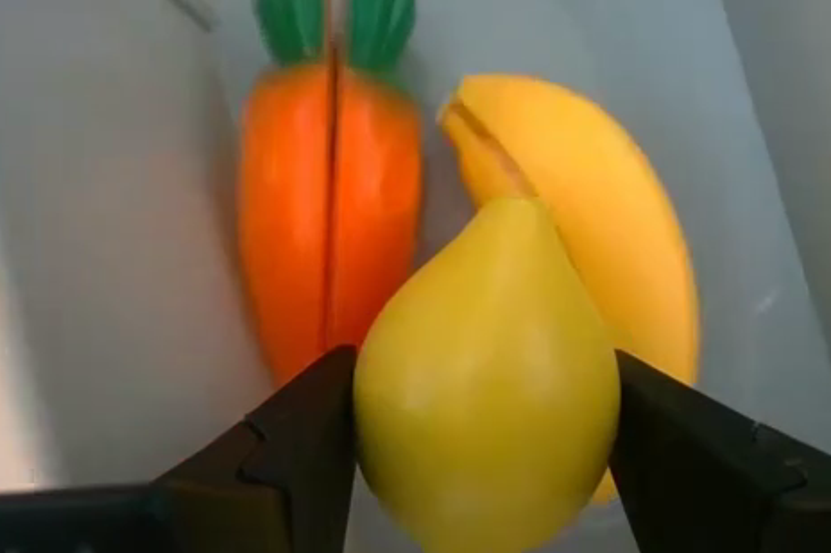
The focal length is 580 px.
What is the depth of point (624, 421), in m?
0.095
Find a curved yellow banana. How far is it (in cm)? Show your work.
Position in the image: (539, 142)
Opposite edges: (464, 79), (698, 316)
Size in pixels = √((698 - 464)² + (316 - 79)²) = 333 px
Real size ≈ 6.5 cm
Depth = focal length · real size / size in pixels = 580 · 6.5 / 333 = 11.3 cm
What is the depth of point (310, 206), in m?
0.105
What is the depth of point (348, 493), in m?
0.090
